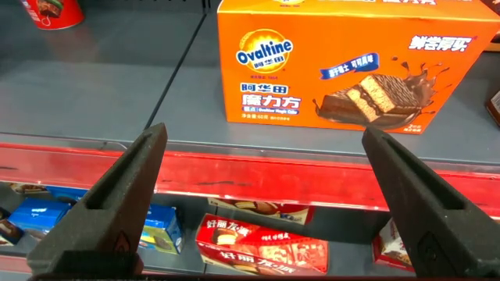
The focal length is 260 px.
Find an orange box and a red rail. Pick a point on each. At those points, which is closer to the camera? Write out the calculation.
Orange box: pixel (343, 63), depth ≈ 18.4 cm
Red rail: pixel (273, 168), depth ≈ 21.3 cm
Depths: 18.4 < 21.3
Closer to the camera: orange box
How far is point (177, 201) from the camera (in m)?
0.594
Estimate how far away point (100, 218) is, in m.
0.070
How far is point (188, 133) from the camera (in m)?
0.232
